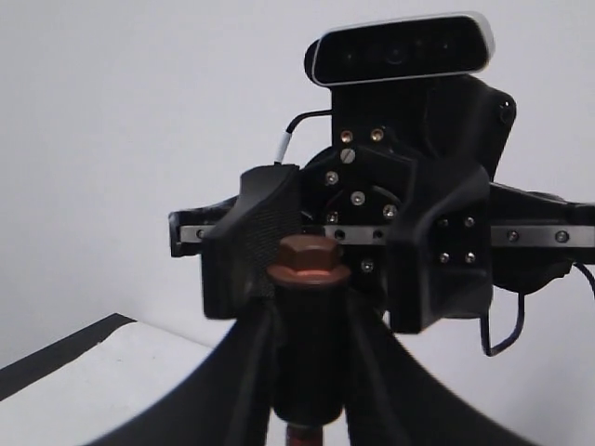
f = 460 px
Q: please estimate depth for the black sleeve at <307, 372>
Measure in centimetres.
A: 10.3 centimetres
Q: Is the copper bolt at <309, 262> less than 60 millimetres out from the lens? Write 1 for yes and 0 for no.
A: 0
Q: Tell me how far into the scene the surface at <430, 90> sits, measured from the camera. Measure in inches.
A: 7.8 inches
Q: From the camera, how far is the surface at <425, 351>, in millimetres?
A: 710 millimetres
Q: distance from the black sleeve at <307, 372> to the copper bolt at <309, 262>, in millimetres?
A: 24 millimetres
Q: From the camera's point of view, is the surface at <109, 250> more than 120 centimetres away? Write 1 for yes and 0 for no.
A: 0
